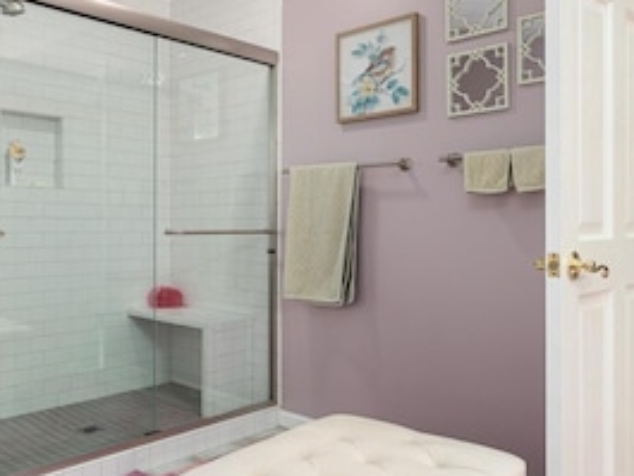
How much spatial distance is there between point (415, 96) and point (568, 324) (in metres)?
1.40

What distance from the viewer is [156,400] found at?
2857mm

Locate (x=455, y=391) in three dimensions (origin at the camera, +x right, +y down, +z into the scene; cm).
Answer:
(54, 62, 265)

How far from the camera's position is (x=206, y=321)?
3069 millimetres

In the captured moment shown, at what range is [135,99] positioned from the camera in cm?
279

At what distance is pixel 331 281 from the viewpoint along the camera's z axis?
2.94 meters

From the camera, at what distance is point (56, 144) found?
8.17 ft

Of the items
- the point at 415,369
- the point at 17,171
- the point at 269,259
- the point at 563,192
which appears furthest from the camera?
the point at 269,259

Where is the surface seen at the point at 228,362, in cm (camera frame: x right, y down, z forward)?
(-46, 62, 314)

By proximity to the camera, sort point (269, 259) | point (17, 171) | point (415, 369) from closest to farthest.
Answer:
point (17, 171) → point (415, 369) → point (269, 259)

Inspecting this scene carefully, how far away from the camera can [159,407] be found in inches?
112

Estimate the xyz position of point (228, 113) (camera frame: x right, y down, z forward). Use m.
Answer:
(-0.47, -0.64, 3.19)

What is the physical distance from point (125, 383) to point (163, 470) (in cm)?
41

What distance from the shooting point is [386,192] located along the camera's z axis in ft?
9.38

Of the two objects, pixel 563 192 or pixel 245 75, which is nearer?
pixel 563 192

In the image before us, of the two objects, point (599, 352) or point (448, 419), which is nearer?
point (599, 352)

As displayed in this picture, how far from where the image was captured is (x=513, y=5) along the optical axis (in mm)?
2489

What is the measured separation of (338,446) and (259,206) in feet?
5.82

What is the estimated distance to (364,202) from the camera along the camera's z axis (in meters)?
2.93

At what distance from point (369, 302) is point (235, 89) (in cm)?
127

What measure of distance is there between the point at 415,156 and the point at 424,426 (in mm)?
1143

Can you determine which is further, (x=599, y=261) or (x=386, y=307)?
(x=386, y=307)

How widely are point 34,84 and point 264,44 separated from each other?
1.32m
